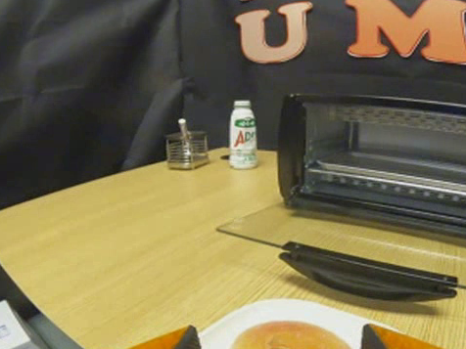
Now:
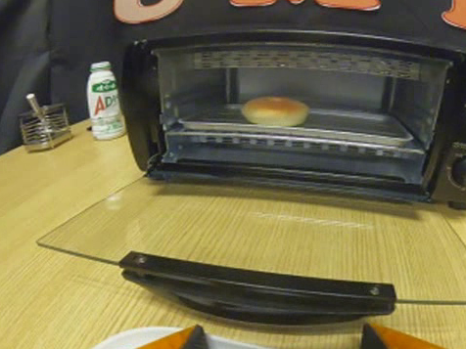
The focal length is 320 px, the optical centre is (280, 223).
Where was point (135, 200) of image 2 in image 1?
[277, 217]
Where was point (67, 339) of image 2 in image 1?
[214, 298]
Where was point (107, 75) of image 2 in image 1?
[247, 113]
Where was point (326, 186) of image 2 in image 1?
[425, 222]
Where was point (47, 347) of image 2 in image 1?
[195, 303]
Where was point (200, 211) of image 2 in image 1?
[326, 231]
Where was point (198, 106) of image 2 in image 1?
[328, 150]
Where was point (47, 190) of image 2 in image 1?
[192, 200]
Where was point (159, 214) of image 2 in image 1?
[295, 228]
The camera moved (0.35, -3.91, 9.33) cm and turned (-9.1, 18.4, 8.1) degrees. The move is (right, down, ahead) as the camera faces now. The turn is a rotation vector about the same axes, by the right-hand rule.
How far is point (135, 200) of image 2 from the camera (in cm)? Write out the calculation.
Match in image 1: (277, 217)
Lens distortion: too large to triangulate
Depth ≈ 33.7 cm
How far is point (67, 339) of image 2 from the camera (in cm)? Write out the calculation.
Match in image 1: (214, 298)
Lens distortion: too large to triangulate
Depth ≈ 16.5 cm
